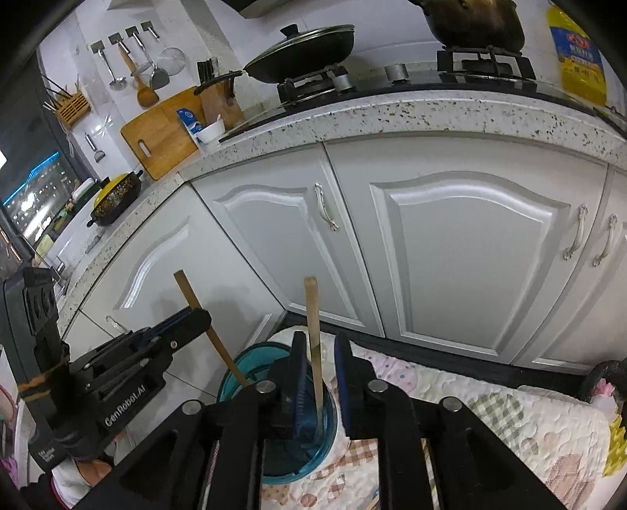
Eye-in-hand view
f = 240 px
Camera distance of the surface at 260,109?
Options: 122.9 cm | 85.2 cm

85.2 cm

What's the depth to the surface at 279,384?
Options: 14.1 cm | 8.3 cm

8.3 cm

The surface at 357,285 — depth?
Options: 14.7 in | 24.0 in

24.0 in

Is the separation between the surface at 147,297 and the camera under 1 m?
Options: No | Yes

Yes

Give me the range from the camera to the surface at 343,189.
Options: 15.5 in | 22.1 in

15.5 in

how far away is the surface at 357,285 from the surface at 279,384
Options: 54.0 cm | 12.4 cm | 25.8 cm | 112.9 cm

54.0 cm

